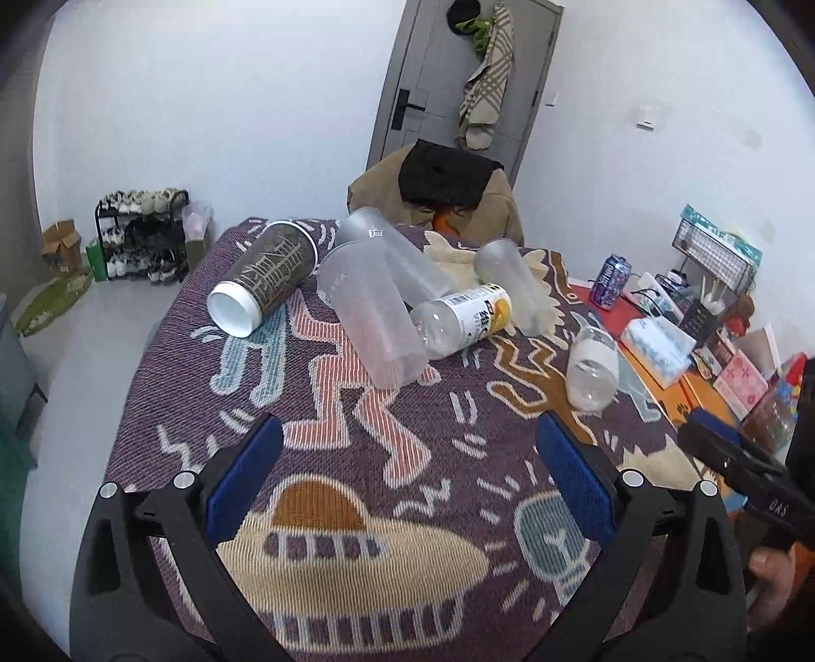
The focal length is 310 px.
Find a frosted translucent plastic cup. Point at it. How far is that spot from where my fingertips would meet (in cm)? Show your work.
Where the fingertips would meet: at (406, 408), depth ≈ 13.1 cm
Frosted translucent plastic cup: at (355, 281), depth ≈ 31.5 cm
Ahead = object depth - fingertip depth = 31.5 - 13.1 = 18.4 cm
Right of the fingertips ≈ -5.3 cm
Down from the fingertips ≈ -8.1 cm
Total distance = √(ahead² + right² + down²) = √(18.4² + (-5.3)² + (-8.1)²) = 20.8 cm
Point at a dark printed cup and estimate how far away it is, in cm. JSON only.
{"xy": [281, 256], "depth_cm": 32.3}
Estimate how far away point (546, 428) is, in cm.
10.2
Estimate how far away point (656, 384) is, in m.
0.420
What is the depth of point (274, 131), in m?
1.302
